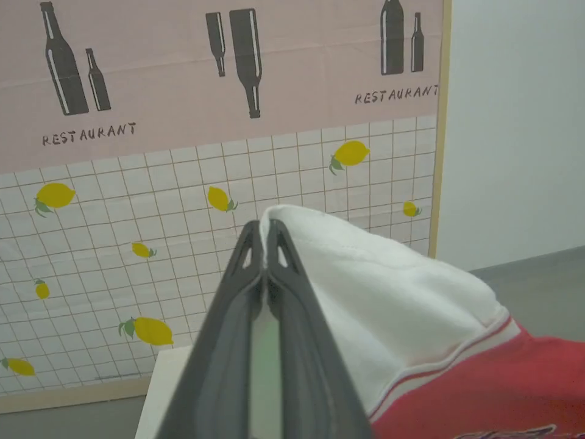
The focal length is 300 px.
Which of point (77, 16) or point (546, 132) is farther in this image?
point (546, 132)

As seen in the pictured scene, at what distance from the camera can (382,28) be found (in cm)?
54.8

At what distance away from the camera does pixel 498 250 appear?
1027mm

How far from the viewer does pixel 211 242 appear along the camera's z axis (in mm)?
616

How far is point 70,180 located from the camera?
50.7cm

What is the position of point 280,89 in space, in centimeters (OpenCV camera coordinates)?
(-2.2, -24.2, 54.3)

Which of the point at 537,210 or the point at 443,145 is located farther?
the point at 537,210

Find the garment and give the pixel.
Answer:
(414, 305)

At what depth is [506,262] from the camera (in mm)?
1055

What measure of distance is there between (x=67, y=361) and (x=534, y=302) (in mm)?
1323

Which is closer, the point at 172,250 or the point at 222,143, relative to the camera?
the point at 222,143

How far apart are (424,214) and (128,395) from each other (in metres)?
0.854

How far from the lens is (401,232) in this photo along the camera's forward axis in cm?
71.0

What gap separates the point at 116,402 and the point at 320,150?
80.0 centimetres

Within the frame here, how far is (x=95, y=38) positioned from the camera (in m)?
0.440

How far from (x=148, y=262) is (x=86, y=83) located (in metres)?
0.359

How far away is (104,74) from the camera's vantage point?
1.515 ft

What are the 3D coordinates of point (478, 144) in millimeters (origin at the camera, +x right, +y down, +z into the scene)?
(508, -208, 866)
